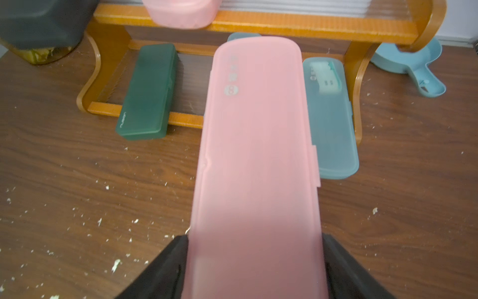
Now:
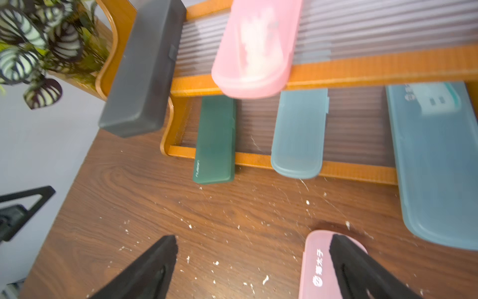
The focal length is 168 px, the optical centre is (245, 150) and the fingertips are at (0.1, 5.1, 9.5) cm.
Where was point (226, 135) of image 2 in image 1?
[160, 91]
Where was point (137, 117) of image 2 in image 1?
[42, 15]
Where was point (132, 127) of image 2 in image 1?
[33, 31]
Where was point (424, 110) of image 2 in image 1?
[321, 88]
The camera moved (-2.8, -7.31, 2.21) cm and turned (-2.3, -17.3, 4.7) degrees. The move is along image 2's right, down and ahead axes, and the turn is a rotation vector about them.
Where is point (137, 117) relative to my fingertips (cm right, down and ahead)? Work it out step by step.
Match in image 1: (42, 15)
Lens distortion: small, but non-square pixels can throw off triangulation
Depth by eye ≈ 17.0 cm
Right of the camera ≈ -11.0 cm
Down from the camera ≈ -3.1 cm
Offset = (right, down, depth) - fingertips = (-11.0, -3.1, 17.0) - (0.1, 5.1, 9.5) = (-11.1, -8.2, 7.5) cm
Between the fingers? no
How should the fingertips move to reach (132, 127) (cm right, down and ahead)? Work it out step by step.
Match in image 1: (33, 31)
Lens distortion: small, but non-square pixels can throw off triangulation
Depth by eye ≈ 17.8 cm
Right of the camera ≈ -12.1 cm
Down from the camera ≈ -2.2 cm
Offset = (right, down, depth) - fingertips = (-12.1, -2.2, 17.8) - (0.1, 5.1, 9.5) = (-12.2, -7.3, 8.3) cm
Between the fingers? no
